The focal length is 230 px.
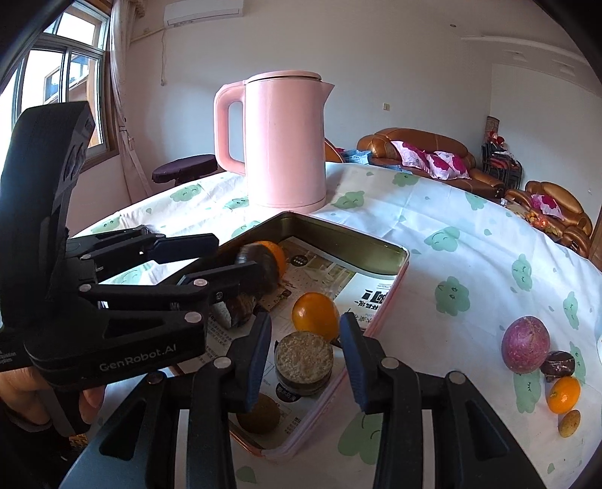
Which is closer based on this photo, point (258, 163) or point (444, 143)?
point (258, 163)

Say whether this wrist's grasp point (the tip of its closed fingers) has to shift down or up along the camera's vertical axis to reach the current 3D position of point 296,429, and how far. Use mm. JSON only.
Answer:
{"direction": "down", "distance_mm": 43}

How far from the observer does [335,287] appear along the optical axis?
0.736ft

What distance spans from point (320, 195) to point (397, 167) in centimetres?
134.4

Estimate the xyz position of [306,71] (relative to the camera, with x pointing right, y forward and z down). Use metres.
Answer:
(0.003, 0.249, -0.267)

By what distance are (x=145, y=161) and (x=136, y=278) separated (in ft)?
7.90

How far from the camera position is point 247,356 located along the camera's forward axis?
80 mm

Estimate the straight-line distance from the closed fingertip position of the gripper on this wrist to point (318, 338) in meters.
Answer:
0.01

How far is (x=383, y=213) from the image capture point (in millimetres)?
359

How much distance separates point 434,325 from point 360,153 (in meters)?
1.37

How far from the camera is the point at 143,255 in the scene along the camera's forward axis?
5.17 inches

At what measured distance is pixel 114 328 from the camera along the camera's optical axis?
0.06 m

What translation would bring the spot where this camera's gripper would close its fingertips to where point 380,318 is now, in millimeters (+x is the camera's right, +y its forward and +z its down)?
(49, 14, 2)

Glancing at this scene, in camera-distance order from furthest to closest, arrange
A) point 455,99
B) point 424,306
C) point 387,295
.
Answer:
1. point 455,99
2. point 424,306
3. point 387,295

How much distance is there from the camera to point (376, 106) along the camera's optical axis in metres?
2.24

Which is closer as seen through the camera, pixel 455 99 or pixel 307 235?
pixel 307 235

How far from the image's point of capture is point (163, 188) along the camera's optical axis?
196.9 cm

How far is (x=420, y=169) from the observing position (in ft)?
6.28

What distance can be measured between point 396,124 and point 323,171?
282.8 cm

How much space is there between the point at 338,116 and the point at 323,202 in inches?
94.12

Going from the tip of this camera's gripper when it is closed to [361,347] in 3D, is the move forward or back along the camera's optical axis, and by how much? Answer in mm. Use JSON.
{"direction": "back", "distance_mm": 43}

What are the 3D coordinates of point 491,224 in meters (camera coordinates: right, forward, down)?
(0.297, 0.273, -0.054)

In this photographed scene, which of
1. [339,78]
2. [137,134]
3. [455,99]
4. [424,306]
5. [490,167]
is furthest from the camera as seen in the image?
[490,167]

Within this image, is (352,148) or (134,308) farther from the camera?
(352,148)

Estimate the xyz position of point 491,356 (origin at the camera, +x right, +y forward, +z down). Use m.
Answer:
(0.168, 0.142, 0.087)

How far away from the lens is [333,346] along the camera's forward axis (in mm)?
165

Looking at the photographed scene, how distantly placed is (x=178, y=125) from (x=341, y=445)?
8.406 feet
